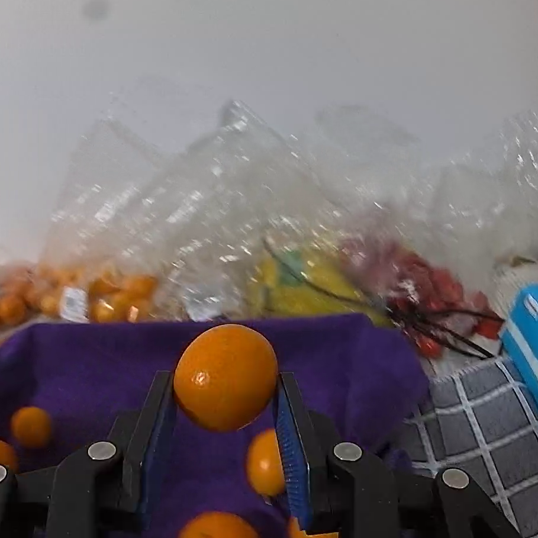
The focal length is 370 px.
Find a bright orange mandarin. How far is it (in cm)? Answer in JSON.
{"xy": [225, 377], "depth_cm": 10.6}
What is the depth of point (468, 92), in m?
0.301
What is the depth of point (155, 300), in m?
0.365
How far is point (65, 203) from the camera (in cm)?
36.8
